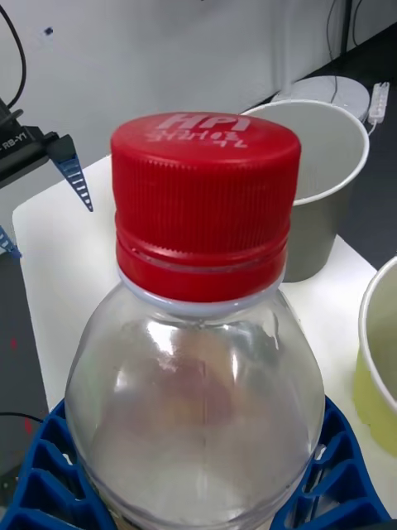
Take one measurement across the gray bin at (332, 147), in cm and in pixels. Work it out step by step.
True size: about 21.5 cm
Edge pixels: (300, 100), (334, 240)
Apparent size = sqrt((334 - 300)^2 + (240 - 100)^2) = 144 px
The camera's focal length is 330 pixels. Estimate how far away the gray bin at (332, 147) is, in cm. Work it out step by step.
Depth = focal length * true size / apparent size = 330 * 21.5 / 144 = 49.3 cm
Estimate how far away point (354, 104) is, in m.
1.86
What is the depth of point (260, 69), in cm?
200.2
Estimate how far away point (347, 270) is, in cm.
56.8
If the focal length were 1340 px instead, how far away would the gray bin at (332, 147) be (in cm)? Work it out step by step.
Depth = focal length * true size / apparent size = 1340 * 21.5 / 144 = 200.1 cm
